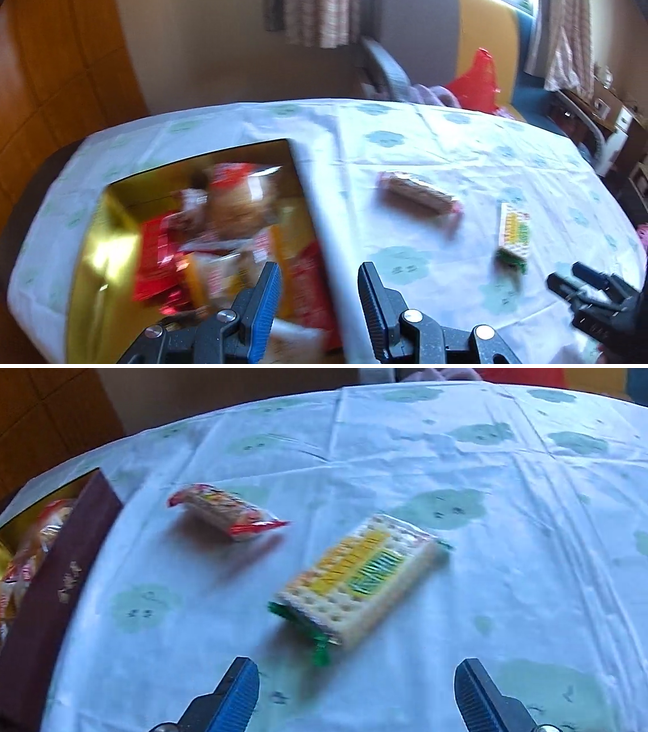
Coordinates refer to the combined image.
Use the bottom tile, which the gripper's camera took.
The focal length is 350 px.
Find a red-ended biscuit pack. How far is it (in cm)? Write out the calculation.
Location: (224, 513)
Edges: (218, 529), (236, 494)
Span in the image = √((236 - 218)² + (529 - 494)²) = 39 px
Actual span ≈ 2.9 cm
Distance from the camera = focal length × actual span / span in the image = 350 × 2.9 / 39 = 26.0 cm
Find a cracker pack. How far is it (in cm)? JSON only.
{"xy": [359, 579], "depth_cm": 18.9}
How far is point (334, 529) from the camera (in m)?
0.247
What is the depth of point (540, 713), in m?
0.139
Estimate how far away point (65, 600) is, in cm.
21.6
